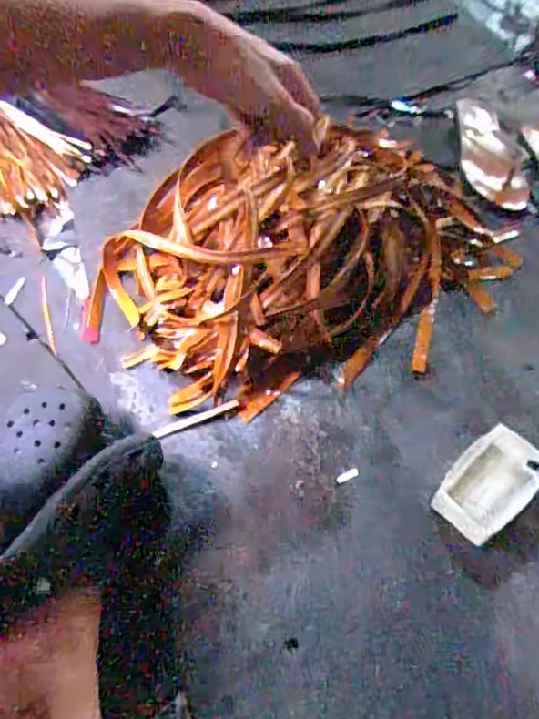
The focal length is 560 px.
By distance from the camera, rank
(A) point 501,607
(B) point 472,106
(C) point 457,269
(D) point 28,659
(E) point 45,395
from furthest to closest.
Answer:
(B) point 472,106 > (C) point 457,269 > (E) point 45,395 > (A) point 501,607 > (D) point 28,659

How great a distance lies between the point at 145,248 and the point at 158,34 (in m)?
0.302

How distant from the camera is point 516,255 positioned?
78.4 centimetres

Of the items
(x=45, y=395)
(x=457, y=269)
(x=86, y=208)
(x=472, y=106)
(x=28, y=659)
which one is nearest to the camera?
(x=28, y=659)

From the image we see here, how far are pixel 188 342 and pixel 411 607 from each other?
0.355 m

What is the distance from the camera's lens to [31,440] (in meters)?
0.578

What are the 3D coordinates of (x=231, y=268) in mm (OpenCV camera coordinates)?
(-41, -99, 607)

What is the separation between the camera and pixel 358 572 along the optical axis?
543mm

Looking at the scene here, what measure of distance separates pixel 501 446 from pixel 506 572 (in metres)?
0.118

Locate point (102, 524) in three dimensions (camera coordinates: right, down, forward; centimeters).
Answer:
(-16.1, 15.9, 53.9)

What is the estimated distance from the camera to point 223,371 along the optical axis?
2.060ft

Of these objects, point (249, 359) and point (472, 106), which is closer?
point (249, 359)

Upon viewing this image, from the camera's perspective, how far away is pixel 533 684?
47.7cm

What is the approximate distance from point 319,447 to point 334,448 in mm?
17

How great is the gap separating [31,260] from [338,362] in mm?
452

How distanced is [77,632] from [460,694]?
0.339 metres

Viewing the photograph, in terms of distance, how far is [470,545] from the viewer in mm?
541

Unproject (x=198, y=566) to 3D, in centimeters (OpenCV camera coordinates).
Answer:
(-7.0, 20.3, 54.9)

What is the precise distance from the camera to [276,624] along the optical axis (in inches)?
20.84

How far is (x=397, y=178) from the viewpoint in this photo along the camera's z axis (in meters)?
0.687

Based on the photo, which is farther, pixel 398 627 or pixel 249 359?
pixel 249 359

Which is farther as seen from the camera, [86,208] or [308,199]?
[86,208]

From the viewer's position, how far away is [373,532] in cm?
56.1
